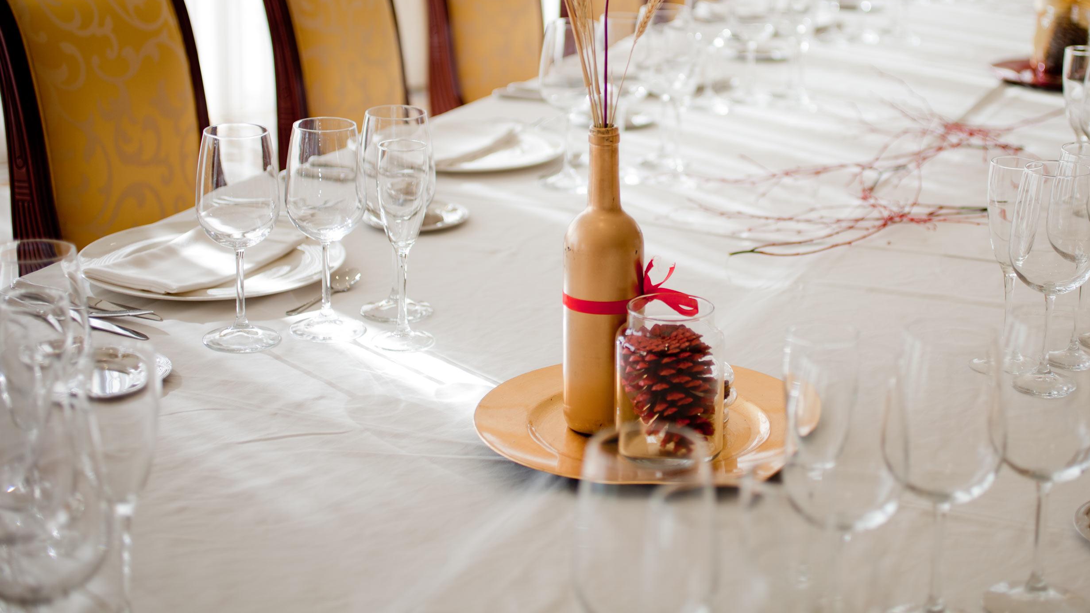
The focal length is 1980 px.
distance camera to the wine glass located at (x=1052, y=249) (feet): 6.2
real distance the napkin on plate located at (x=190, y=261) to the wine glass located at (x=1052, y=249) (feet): 3.0
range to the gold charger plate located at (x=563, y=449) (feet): 5.8
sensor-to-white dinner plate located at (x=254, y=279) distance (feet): 7.0
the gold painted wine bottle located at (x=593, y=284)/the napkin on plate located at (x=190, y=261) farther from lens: napkin on plate
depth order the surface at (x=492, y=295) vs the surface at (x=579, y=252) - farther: surface at (x=492, y=295)
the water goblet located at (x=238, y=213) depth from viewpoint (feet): 6.5
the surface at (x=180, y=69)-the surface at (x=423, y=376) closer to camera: surface at (x=423, y=376)
